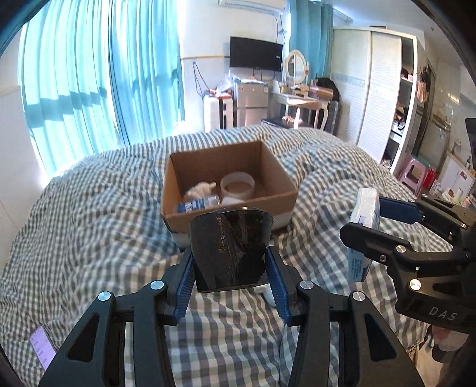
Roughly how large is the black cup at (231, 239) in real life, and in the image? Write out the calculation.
Actual span ≈ 4.6 cm
Opposite edges: (229, 208), (236, 289)
Span in pixels = √((236 − 229)² + (289 − 208)²) = 81 px
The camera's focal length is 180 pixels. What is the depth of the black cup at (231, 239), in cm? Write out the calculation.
Distance = focal length × actual span ÷ span in pixels = 180 × 4.6 ÷ 81 = 10.2 cm
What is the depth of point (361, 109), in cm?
184.7
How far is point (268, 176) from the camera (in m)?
0.400
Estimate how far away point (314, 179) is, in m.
0.425
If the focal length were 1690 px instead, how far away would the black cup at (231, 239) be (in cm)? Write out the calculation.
Distance = focal length × actual span ÷ span in pixels = 1690 × 4.6 ÷ 81 = 96.0 cm
